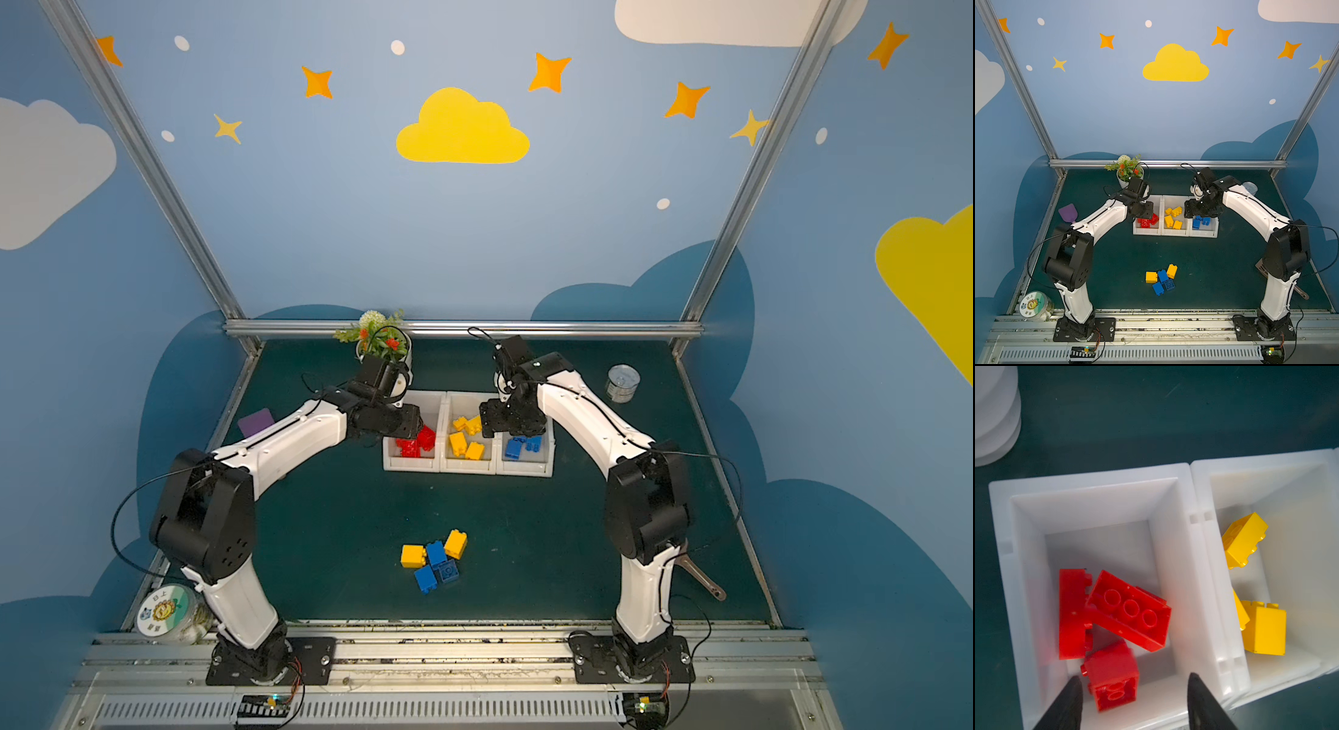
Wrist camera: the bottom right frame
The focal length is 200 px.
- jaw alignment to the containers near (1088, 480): left: 3 cm and up: 7 cm
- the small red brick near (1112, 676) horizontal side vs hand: left
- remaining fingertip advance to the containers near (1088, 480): 7 cm
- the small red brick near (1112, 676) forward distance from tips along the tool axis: 4 cm
